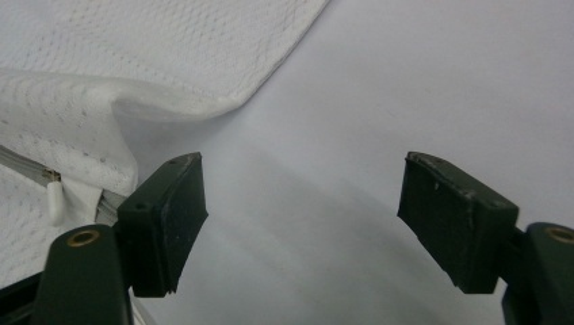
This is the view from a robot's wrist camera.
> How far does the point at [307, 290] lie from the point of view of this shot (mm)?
Maybe 114 mm.
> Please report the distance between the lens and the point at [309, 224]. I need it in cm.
12.5 cm.
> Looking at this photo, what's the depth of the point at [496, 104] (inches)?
Somewhere near 5.5 in.
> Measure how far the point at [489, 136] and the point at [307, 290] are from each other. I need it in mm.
I get 107 mm.
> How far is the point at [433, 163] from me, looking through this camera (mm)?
It's about 88 mm away.
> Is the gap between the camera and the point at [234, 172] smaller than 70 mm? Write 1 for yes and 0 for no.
0
